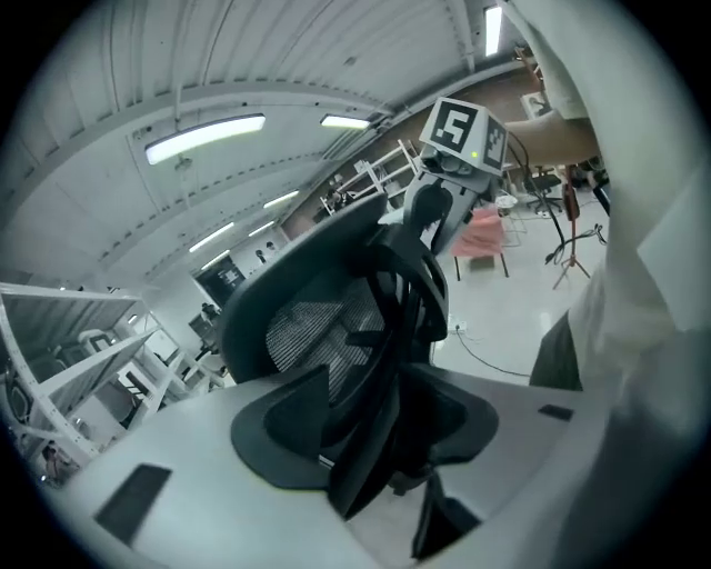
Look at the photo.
Order the spot at (442, 262) and the spot at (409, 150) by distance to the camera: which is closest?
A: the spot at (409, 150) B: the spot at (442, 262)
Answer: B
Checking: how far is the spot at (269, 143) from my camera right now?
A: 425 cm B: 217 cm C: 111 cm
Answer: B
Distance from the spot at (493, 297) to the spot at (409, 150)?
A: 195 cm B: 277 cm C: 393 cm
Answer: C
I need to know if the spot at (209, 335) is closer than 330 cm to the camera.
A: No B: Yes
Answer: A
Between the spot at (412, 158) and the spot at (269, 143), how far is it?
A: 200 cm B: 313 cm
Answer: B
